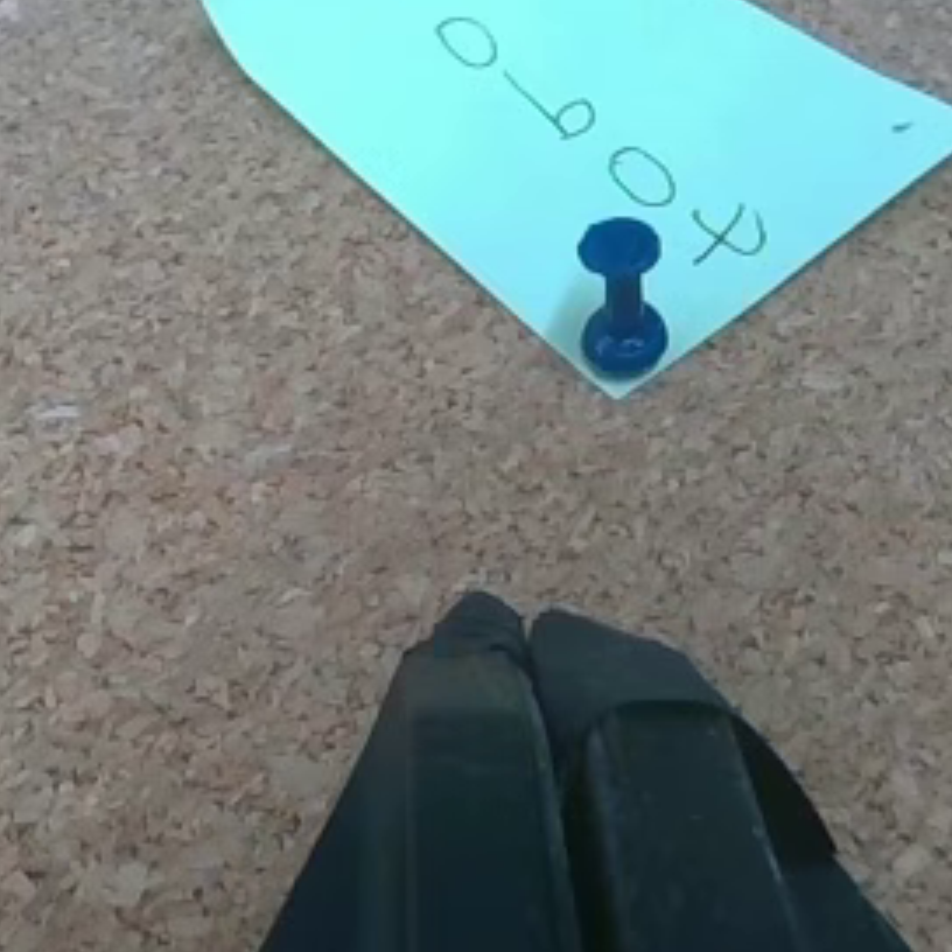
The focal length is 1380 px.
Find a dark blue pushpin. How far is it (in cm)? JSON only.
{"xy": [628, 337], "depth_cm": 12.5}
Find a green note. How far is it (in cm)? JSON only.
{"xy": [526, 75], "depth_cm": 14.9}
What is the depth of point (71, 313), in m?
0.13
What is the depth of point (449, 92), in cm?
14.8
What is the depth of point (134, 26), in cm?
15.7
